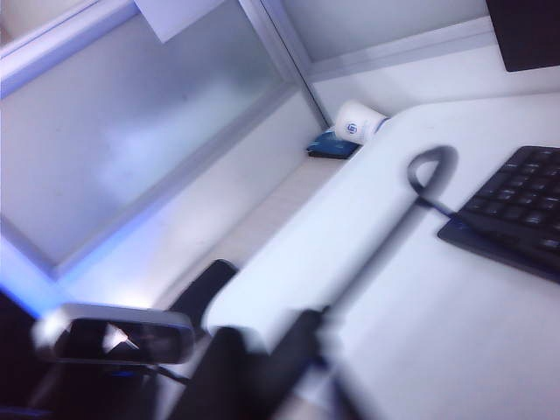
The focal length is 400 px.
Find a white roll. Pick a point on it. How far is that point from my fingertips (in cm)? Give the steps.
Where the fingertips would meet: pixel (247, 363), depth: about 9.6 cm
White roll: pixel (359, 122), depth: about 69.1 cm
Forward = object depth - fingertip depth = 69.1 - 9.6 = 59.5 cm
Right of the fingertips: about 13.8 cm
Down from the fingertips: about -18.7 cm
Distance = sqrt(forward^2 + right^2 + down^2) = sqrt(59.5^2 + 13.8^2 + (-18.7)^2) = 63.9 cm
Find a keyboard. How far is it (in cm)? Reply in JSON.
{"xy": [510, 218], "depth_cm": 34.2}
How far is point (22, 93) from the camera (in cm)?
57.3
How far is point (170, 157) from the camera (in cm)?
71.5
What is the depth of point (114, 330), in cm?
21.1
